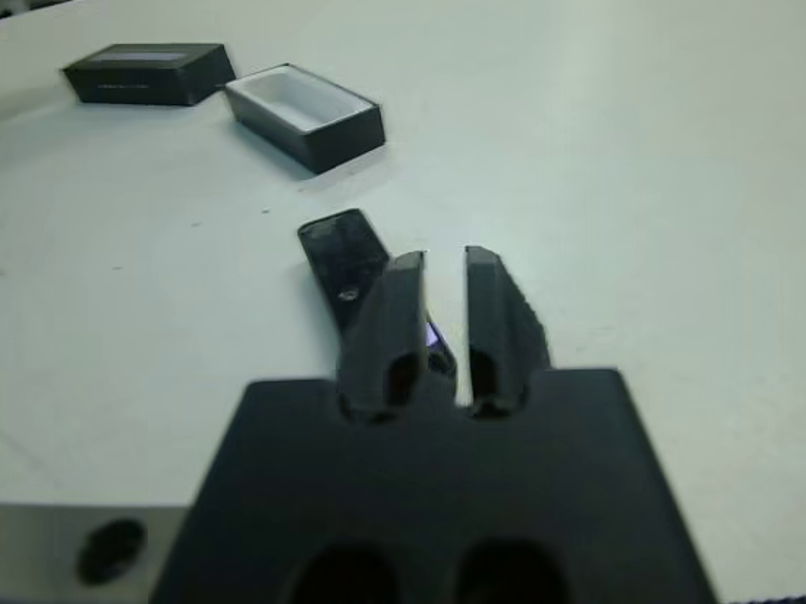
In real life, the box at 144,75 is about 5.0 inches long.
